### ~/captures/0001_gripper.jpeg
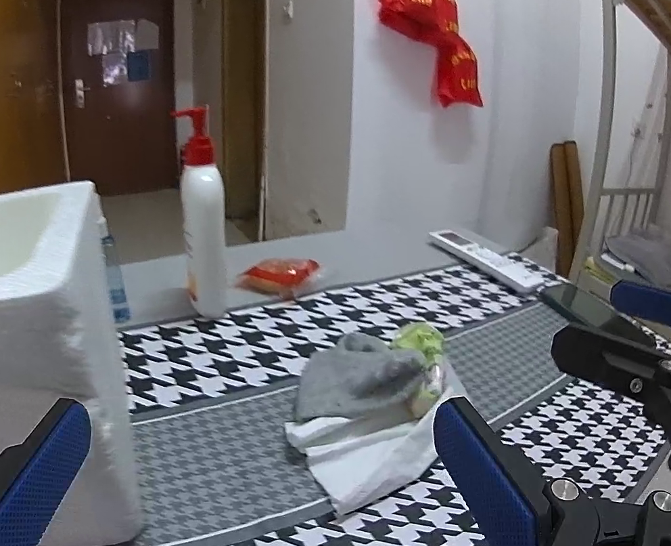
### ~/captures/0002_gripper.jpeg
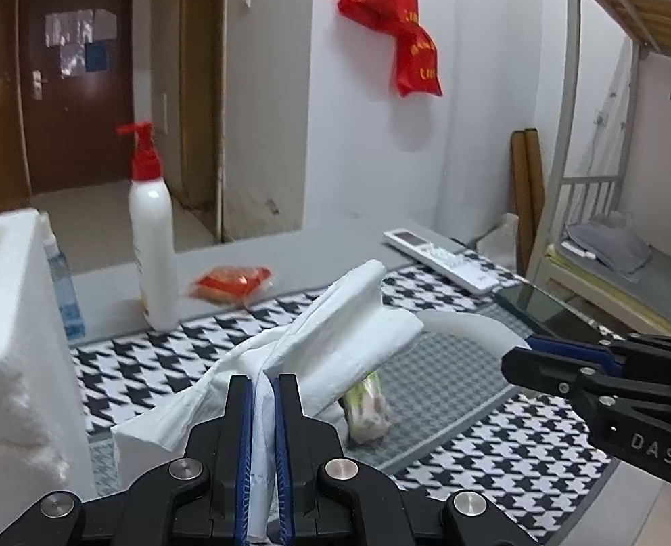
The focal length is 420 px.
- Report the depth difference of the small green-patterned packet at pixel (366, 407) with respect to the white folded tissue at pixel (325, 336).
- 0.5 feet
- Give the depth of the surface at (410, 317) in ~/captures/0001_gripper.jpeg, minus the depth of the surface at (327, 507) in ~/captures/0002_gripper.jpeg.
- 1.2 feet
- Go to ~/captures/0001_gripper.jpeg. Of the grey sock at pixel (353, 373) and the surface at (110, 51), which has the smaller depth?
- The grey sock at pixel (353, 373)
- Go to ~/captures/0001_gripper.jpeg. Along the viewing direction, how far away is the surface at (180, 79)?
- 10.6 feet
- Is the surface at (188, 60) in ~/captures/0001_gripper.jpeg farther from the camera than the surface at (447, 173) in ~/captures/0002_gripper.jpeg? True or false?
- True
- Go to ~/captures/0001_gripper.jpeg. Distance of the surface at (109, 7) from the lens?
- 8.7 feet
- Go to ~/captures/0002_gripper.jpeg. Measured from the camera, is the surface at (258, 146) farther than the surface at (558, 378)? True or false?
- True
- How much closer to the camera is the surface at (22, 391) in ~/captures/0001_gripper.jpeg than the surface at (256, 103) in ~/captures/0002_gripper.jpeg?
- 5.1 feet
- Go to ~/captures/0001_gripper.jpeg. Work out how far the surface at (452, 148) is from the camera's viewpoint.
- 5.4 feet
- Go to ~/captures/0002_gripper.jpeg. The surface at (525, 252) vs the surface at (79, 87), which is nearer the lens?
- The surface at (525, 252)
